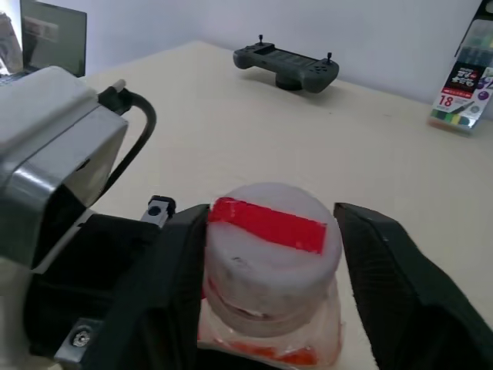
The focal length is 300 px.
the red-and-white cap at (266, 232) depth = 8.6 cm
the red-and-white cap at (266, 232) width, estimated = 3.7 cm
